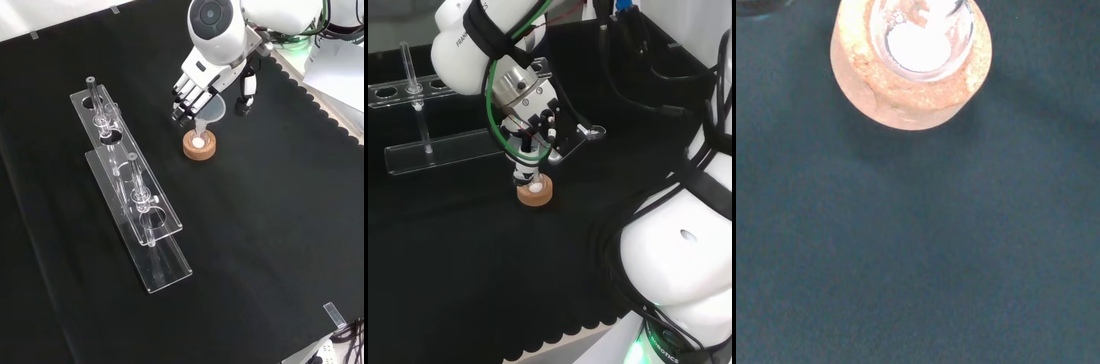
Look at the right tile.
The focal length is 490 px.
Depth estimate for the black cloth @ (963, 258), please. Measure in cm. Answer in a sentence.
From the viewpoint of this photo, the black cloth @ (963, 258) is 25.1 cm away.

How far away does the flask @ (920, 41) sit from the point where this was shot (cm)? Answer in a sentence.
In this image, the depth of the flask @ (920, 41) is roughly 23.3 cm.

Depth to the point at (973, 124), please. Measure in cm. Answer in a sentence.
The point at (973, 124) has a depth from the camera of 27.4 cm.

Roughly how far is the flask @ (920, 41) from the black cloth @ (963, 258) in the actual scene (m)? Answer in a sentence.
The straight-line distance between the flask @ (920, 41) and the black cloth @ (963, 258) is 0.109 m.

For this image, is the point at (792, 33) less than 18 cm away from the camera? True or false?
false

